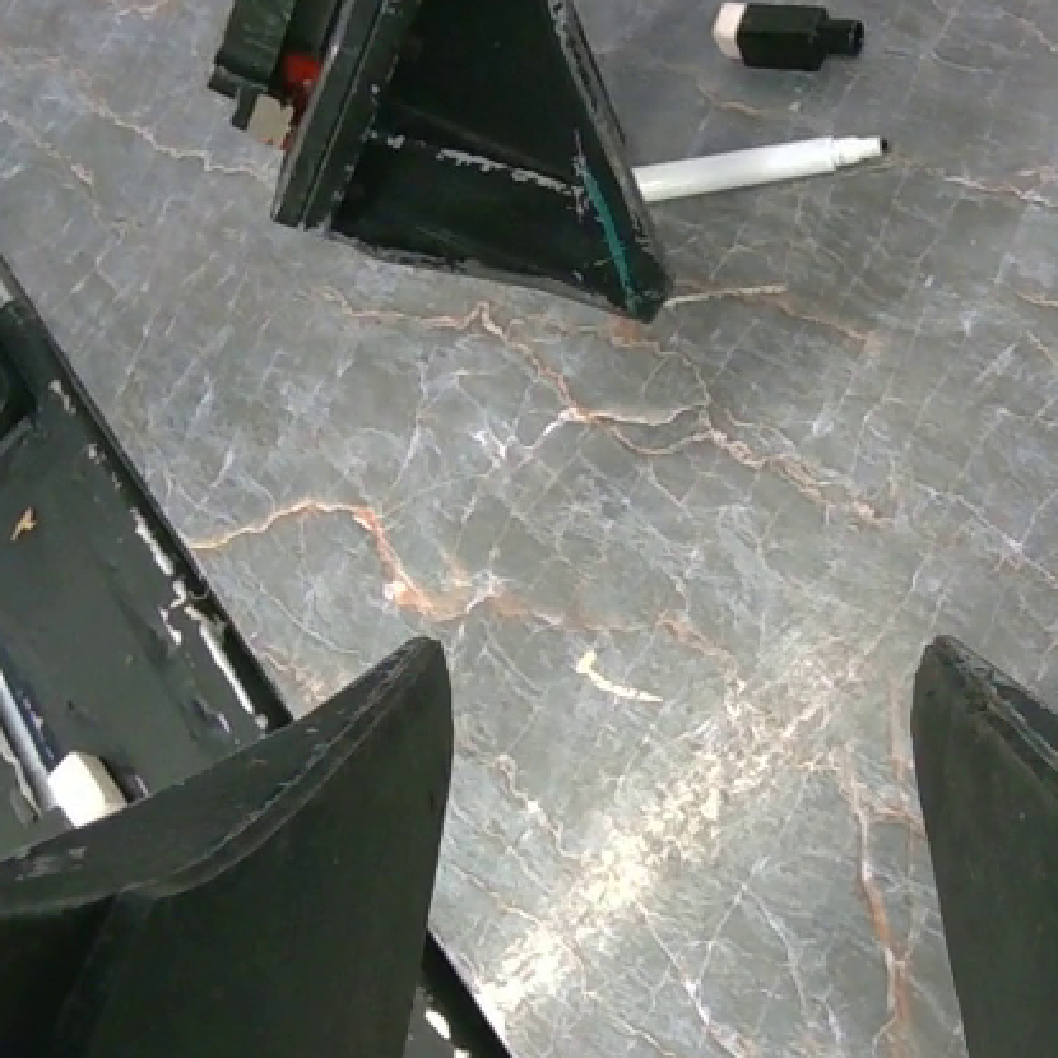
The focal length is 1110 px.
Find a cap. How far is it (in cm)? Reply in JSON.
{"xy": [786, 34], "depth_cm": 29.4}
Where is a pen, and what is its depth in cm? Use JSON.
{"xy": [758, 166], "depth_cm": 29.5}
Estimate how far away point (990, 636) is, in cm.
23.5
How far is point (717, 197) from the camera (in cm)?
29.7
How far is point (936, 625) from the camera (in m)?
0.24
